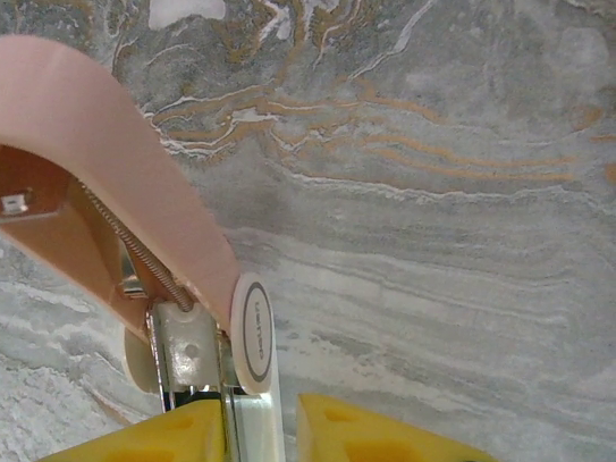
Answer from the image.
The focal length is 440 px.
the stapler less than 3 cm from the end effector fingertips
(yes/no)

no

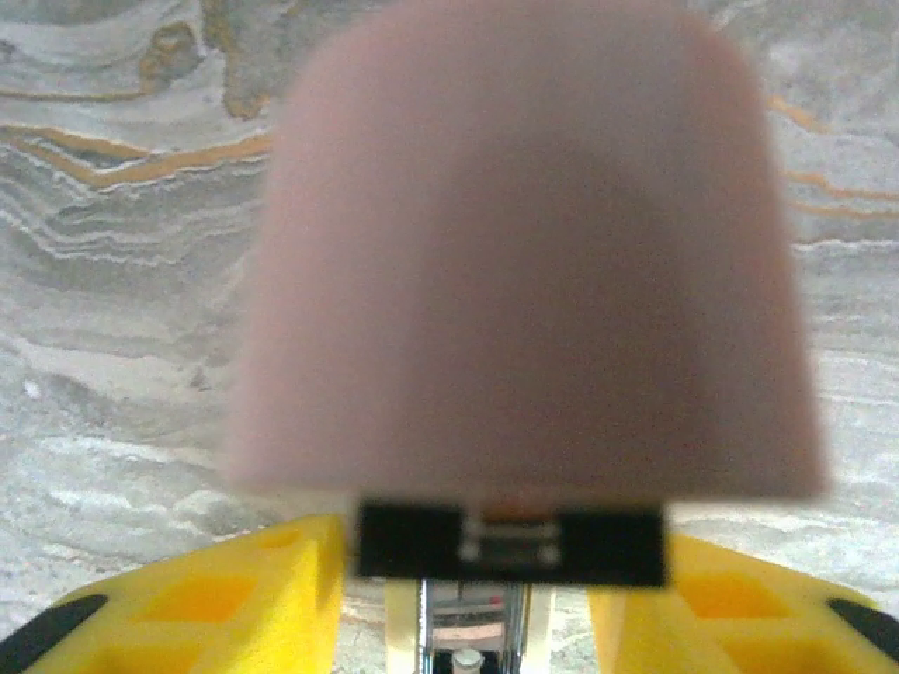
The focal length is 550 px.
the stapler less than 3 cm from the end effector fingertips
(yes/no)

no

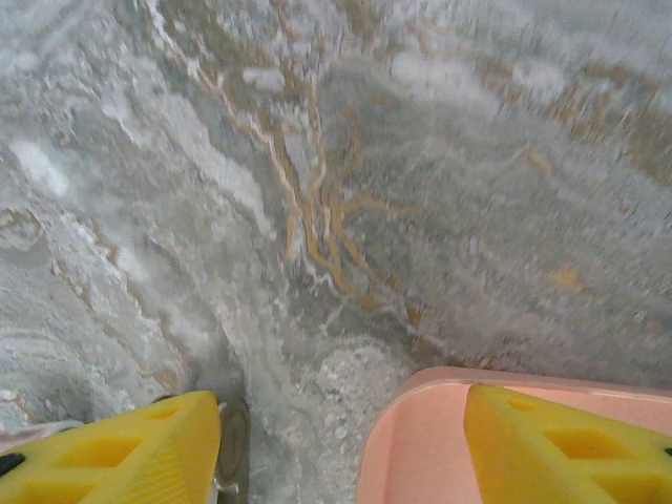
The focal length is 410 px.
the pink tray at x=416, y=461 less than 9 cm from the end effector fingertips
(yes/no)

yes

